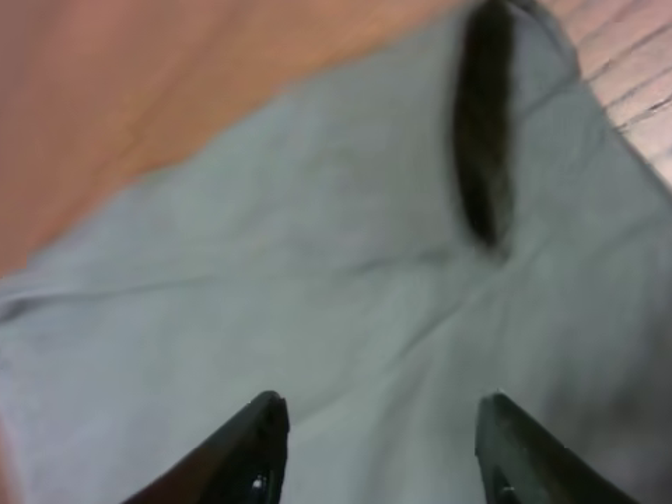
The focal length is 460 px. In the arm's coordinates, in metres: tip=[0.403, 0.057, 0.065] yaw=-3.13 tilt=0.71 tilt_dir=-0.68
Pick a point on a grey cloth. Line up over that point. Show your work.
Grey cloth: at (356, 280)
Spot straight below the gripper: (504, 349)
Gap right in the image ≈ -0.066 m
Gap up in the image ≈ 0.022 m
Image right, in the arm's axes = (cos(yaw), sin(yaw)) = (cos(-3.13), sin(-3.13)) = (-1.000, -0.012)
Image up, in the arm's axes = (-sin(yaw), cos(yaw)) = (0.012, -1.000)
Move = gap right × image right + gap up × image up = -0.066 × (-1.000, -0.012) + 0.022 × (0.012, -1.000) = (0.066, -0.021) m
Goal = tip + move = (0.403, 0.057) + (0.066, -0.021) = (0.469, 0.036) m
Distance to move = √(0.066² + (-0.021)²) = 0.069 m
Lined up to begin with (within 0.02 m)? 0.069 ≥ 0.02, so no
